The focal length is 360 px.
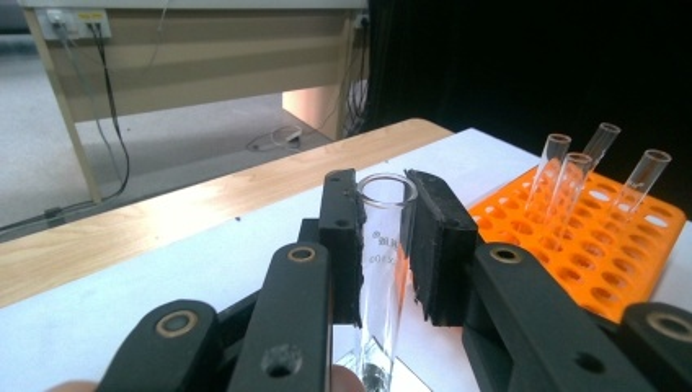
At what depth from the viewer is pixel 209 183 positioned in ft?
1.308

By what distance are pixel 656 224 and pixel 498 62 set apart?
96.4 cm

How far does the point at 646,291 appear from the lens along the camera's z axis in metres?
0.234

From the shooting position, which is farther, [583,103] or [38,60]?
[38,60]

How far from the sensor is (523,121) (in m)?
1.104

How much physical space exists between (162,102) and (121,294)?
1286mm

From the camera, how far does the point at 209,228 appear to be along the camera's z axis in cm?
31.0

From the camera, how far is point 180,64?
1.308m

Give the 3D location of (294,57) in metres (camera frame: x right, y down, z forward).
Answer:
(-0.228, -0.616, 1.577)

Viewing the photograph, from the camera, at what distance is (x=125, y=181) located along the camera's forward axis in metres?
1.473

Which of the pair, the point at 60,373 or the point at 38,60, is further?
the point at 38,60

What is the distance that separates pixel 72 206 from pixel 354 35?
137.6cm

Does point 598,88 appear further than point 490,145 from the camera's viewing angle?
Yes

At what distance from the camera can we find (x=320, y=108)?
196.1 cm

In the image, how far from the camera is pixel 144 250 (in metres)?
0.306

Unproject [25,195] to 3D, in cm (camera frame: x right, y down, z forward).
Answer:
(-125.4, -0.4, 137.5)

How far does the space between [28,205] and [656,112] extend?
2022 millimetres
